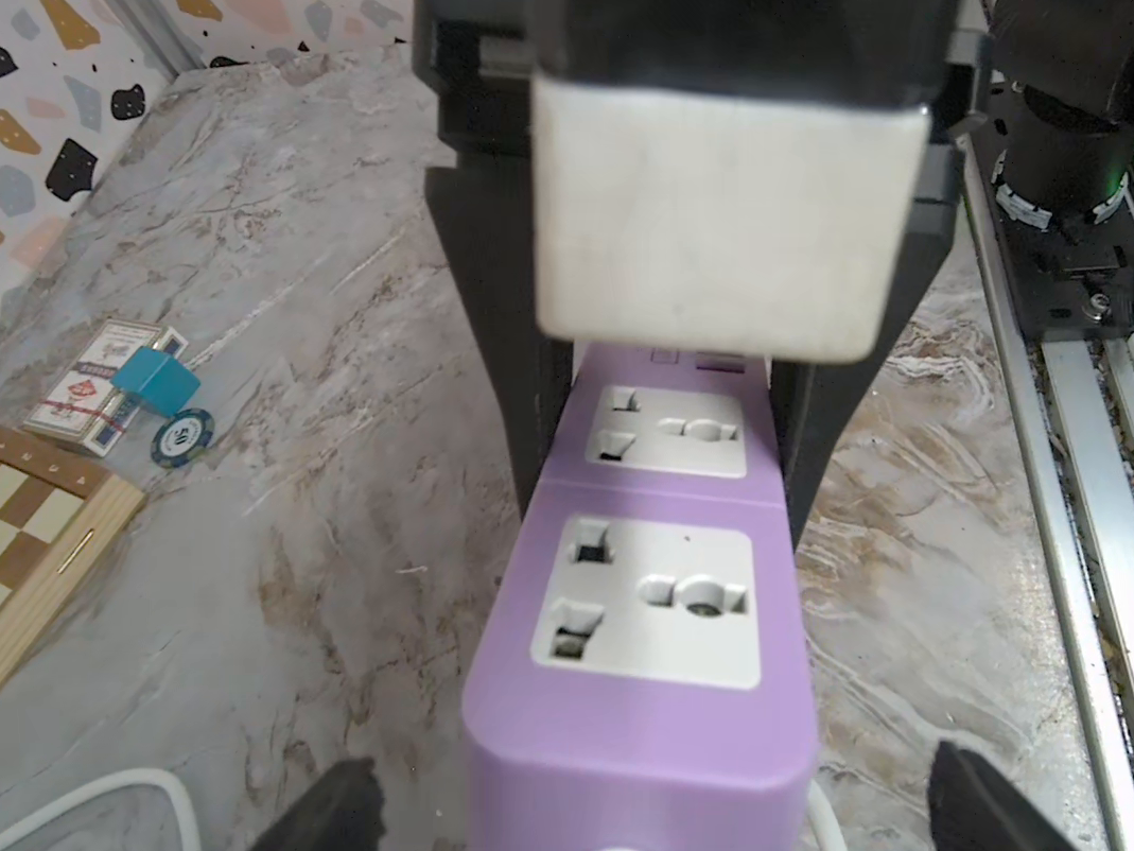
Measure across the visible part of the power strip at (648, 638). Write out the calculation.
Physical size ≈ 3.8 cm
Edges: (488, 621), (807, 656)
Apparent size = √((807 - 488)² + (656 - 621)²) = 321 px
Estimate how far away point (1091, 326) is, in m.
0.37
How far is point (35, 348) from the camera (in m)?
0.52
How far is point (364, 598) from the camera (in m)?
0.37
